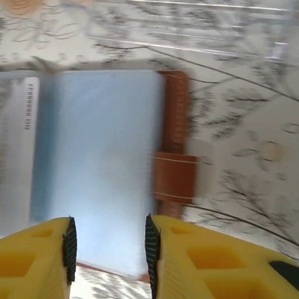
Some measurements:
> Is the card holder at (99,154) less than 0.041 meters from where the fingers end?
No.
